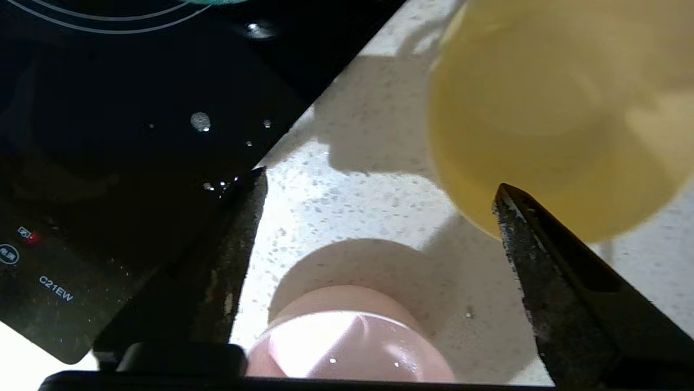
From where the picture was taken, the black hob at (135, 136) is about 181 millimeters away.
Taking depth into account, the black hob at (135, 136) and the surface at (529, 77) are 202 millimeters apart.
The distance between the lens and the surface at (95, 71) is 172 millimeters.
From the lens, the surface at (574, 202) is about 177 millimeters away.
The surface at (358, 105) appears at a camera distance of 180 millimeters.
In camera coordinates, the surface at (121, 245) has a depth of 198 millimeters.
